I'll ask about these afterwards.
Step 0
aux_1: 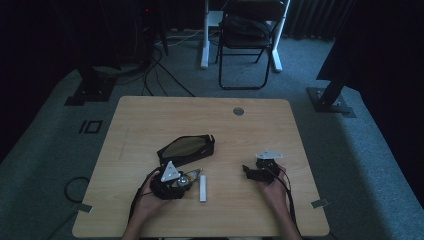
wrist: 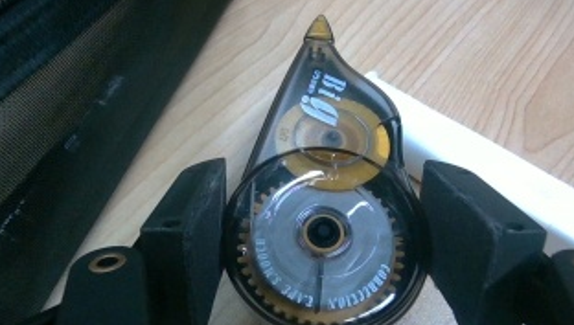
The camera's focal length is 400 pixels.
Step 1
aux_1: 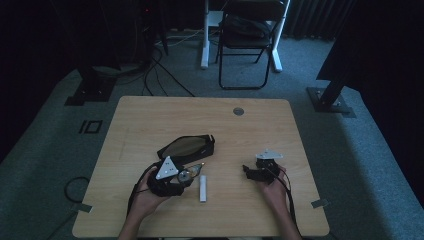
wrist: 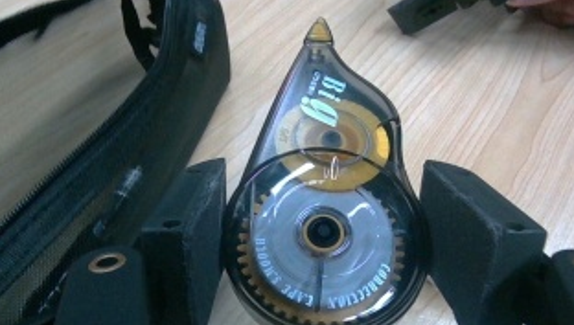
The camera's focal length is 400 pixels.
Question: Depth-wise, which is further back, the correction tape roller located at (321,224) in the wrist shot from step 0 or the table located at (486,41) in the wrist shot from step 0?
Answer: the table

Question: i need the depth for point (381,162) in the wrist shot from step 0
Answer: around 4.0 in

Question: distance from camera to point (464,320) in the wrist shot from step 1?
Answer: around 3.2 in

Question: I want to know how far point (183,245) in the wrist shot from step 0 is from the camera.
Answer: around 2.8 in

